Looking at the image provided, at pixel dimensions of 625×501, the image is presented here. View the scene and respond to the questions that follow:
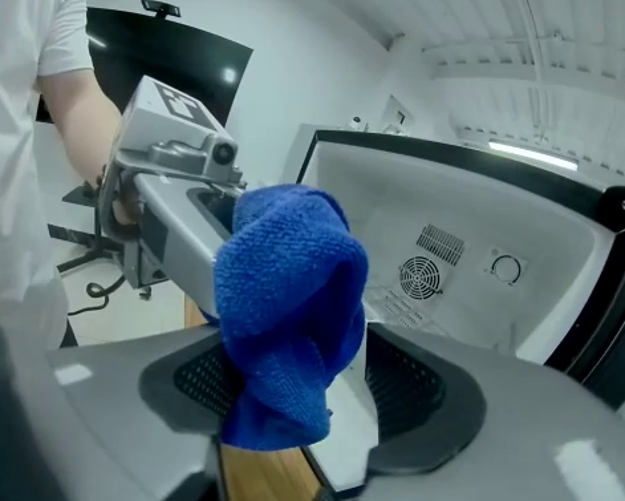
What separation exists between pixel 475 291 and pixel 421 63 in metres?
2.608

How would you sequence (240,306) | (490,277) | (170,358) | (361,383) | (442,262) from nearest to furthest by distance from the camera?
(170,358)
(240,306)
(490,277)
(442,262)
(361,383)

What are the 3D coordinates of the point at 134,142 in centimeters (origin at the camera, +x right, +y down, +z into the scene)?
(-13.0, -7.4, 10.3)

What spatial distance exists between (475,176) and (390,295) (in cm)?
32.1

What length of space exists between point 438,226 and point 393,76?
2.087 m

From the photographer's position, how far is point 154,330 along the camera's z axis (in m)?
1.099

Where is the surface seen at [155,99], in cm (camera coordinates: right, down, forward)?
(-12.1, -11.1, 10.2)

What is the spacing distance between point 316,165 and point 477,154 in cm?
25.8

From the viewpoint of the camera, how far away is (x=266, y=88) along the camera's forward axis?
1.240m

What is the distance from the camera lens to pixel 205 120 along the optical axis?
13.6 centimetres

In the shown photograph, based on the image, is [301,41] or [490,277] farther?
[301,41]

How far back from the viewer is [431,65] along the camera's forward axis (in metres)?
1.549

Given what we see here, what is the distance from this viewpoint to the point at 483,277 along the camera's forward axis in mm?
272

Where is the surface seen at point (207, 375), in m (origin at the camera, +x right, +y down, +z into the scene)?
(-0.034, 0.042, 0.057)

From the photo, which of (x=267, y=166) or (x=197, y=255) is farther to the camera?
(x=267, y=166)

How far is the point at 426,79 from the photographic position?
162.0cm

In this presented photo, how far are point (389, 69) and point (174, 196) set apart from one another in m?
2.416

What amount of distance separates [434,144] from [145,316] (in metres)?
1.696

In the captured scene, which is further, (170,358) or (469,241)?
(469,241)

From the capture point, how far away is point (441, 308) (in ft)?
1.059

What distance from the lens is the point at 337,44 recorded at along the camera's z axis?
124.6 centimetres

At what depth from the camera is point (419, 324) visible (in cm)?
35.3

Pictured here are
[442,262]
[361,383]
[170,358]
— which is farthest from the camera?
[361,383]
